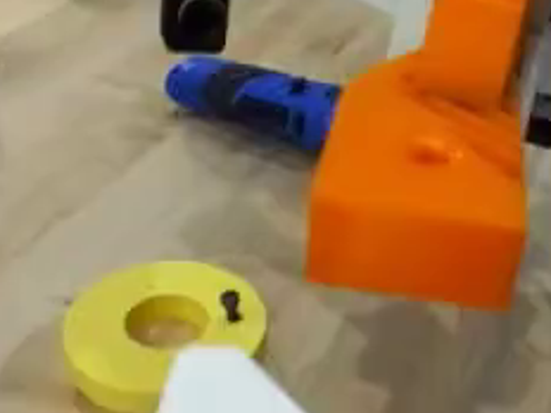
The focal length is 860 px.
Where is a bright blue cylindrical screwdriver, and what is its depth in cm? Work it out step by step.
Location: (252, 93)
Opposite edges: (239, 125), (259, 66)
Size in the image = sqrt((259 - 239)^2 + (125 - 66)^2) = 62 px
Real size ≈ 4.0 cm
Depth = focal length * real size / size in the image = 860 * 4.0 / 62 = 55.5 cm
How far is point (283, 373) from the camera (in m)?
0.392
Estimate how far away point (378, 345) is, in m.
0.414
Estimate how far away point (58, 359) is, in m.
0.387
